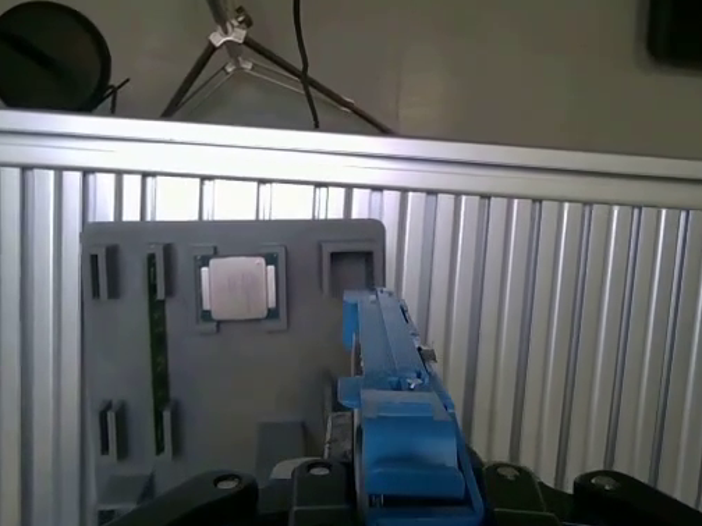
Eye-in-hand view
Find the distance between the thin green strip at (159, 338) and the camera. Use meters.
Roughly 0.368 m.

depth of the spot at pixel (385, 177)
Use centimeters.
Roughly 38.9 cm.

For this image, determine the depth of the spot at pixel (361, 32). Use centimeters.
Roughly 117.9 cm.

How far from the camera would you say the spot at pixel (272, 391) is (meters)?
Roughly 0.387 m.

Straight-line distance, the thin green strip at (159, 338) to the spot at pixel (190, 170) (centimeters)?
Roughly 11.7 cm.

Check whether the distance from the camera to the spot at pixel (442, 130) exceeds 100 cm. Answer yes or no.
Yes.

